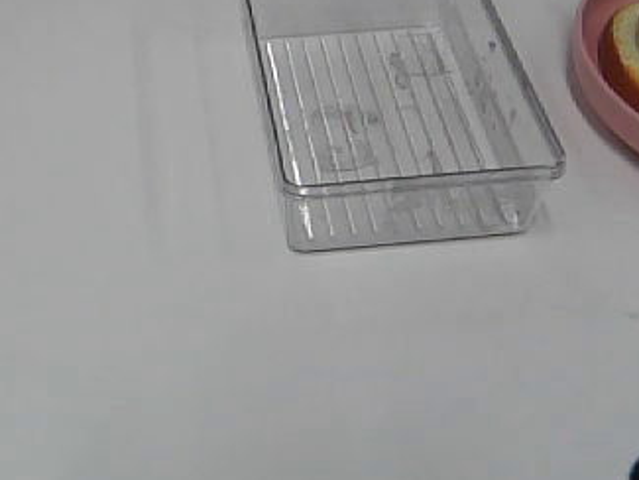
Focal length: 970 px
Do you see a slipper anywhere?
no
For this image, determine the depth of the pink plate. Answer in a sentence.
The distance between the lens and the pink plate is 0.531 m.
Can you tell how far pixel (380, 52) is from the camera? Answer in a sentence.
The z-distance from the camera to pixel (380, 52) is 0.590 m.
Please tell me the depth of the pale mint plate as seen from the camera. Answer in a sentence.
This image doesn't seem to have a pale mint plate in it.
